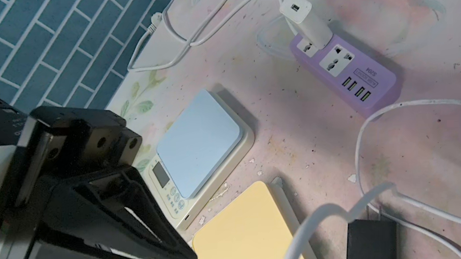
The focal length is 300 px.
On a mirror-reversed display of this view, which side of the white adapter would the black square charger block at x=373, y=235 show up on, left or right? left
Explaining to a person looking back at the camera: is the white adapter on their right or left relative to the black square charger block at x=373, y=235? right
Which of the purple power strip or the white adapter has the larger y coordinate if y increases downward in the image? the purple power strip
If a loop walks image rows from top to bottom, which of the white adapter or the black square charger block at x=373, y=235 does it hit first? the white adapter
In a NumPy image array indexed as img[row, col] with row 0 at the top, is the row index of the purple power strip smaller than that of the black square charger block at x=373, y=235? yes
